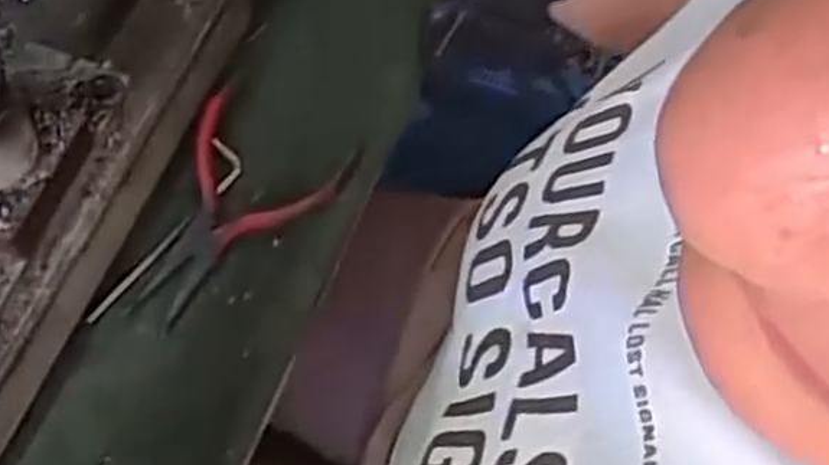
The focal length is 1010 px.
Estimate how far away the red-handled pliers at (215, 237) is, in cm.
44.5
